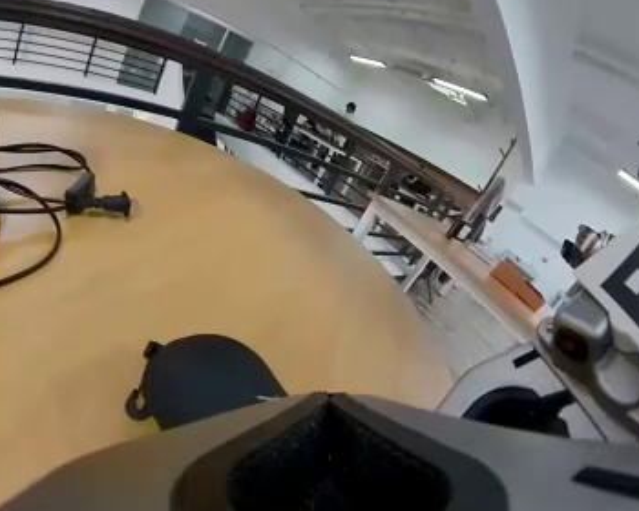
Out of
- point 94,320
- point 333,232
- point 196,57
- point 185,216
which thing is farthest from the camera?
point 196,57

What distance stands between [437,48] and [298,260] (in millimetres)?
5528

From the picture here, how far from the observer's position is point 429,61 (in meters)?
4.416

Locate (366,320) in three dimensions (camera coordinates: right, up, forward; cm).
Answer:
(5.9, -8.2, 34.0)

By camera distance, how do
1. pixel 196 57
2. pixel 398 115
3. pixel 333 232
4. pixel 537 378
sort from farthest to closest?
pixel 398 115, pixel 196 57, pixel 333 232, pixel 537 378

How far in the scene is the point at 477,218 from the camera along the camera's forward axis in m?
2.263

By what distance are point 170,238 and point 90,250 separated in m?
0.089

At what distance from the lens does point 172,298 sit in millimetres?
218

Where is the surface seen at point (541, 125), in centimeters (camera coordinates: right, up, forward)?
(290.5, 172.6, 284.9)

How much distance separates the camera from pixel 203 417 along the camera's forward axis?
11.4cm

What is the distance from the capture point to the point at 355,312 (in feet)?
1.124

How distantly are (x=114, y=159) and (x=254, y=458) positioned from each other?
1.565ft

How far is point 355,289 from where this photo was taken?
15.65 inches

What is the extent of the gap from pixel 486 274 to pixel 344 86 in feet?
21.113

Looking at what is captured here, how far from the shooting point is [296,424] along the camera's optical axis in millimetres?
83

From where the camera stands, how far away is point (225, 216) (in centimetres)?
38.8

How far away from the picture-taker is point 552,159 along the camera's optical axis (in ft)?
13.718

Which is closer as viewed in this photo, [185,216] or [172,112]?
[185,216]

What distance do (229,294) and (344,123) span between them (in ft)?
4.041

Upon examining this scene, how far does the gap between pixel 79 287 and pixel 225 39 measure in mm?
6691

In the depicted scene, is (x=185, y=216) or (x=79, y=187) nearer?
(x=79, y=187)

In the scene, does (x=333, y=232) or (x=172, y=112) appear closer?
(x=333, y=232)

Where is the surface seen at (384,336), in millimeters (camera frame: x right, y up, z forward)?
(81, -101, 330)
